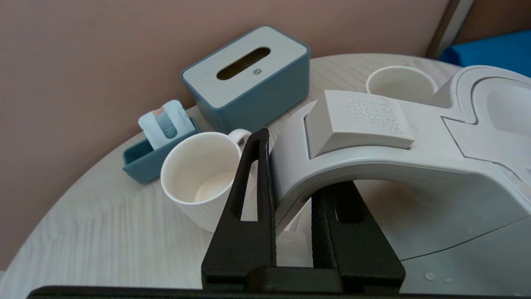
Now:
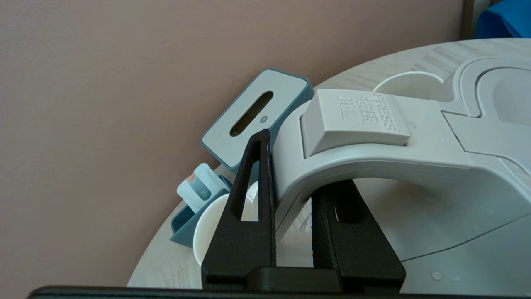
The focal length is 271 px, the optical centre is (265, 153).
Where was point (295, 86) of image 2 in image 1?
[294, 50]
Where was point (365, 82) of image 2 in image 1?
[350, 71]
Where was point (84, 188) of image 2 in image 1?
[23, 86]
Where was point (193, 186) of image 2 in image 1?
[159, 120]
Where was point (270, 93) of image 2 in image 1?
[267, 49]
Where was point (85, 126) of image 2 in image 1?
[48, 10]
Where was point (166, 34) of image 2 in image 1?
out of view
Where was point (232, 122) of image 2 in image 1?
[220, 66]
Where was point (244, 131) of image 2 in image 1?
[234, 77]
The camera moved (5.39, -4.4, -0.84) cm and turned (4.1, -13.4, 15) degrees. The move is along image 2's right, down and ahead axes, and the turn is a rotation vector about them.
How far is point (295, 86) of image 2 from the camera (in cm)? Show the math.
Match in image 1: (294, 50)
Lens distortion: small
Corrected for the turn = (294, 50) rotated by (-4.1, 13.4, -15) degrees = (332, 55)
Disparity in x = 332 − 295 = 37 px
Pixels from centre = 332 − 265 = 67 px
Depth = (focal length × move right − pixels from centre × move ahead) ÷ disparity = (271 × 5.39 − 67 × (-0.84)) ÷ 37 = (1460.69 − (-56.28)) ÷ 37 = 1516.97 ÷ 37 = 41.0 cm
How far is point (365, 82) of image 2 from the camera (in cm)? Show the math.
Match in image 1: (350, 71)
Lens distortion: small
Corrected for the turn = (350, 71) rotated by (-4.1, 13.4, -15) degrees = (398, 56)
Disparity in x = 398 − 365 = 33 px
Pixels from centre = 398 − 265 = 133 px
Depth = (focal length × move right − pixels from centre × move ahead) ÷ disparity = (271 × 5.39 − 133 × (-0.84)) ÷ 33 = (1460.69 − (-111.72)) ÷ 33 = 1572.41 ÷ 33 = 47.6 cm
